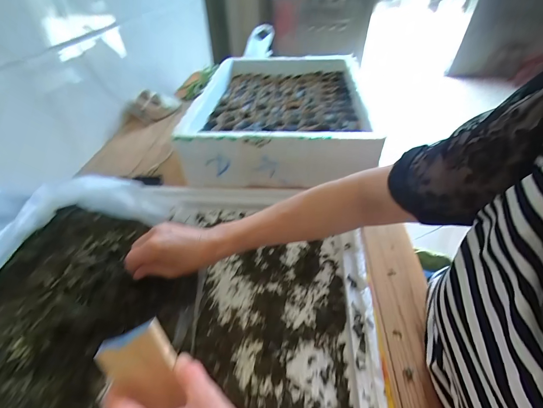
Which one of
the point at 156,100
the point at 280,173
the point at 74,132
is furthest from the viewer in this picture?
the point at 156,100

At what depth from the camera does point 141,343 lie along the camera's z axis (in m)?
0.241

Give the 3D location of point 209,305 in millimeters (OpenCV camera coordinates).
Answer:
(-88, 145, 381)

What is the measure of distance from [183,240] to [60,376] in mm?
195

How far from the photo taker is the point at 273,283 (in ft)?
1.321

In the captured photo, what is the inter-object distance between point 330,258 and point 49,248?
1.383 ft

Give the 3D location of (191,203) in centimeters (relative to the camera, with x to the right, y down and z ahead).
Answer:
(-15.2, -0.1, 50.9)

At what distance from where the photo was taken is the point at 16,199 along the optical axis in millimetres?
367

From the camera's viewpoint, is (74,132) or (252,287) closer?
(252,287)

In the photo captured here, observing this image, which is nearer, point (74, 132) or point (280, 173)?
point (280, 173)

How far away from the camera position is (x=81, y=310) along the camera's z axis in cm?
32.6

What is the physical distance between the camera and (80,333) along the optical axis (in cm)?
31.8

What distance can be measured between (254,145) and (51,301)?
34.6 centimetres

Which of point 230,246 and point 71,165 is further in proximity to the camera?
point 71,165

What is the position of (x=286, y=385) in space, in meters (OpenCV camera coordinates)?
(0.017, 0.210, 0.308)

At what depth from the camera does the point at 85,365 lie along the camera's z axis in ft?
1.014

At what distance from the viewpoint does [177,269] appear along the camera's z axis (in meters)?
0.336

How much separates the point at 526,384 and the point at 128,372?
29.9cm

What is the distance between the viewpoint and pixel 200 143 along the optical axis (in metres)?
0.458

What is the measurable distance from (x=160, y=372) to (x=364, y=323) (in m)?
0.235

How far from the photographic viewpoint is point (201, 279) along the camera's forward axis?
410 millimetres

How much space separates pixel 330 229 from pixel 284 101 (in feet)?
1.326

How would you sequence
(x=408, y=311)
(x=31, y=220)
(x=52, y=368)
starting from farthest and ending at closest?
1. (x=408, y=311)
2. (x=31, y=220)
3. (x=52, y=368)
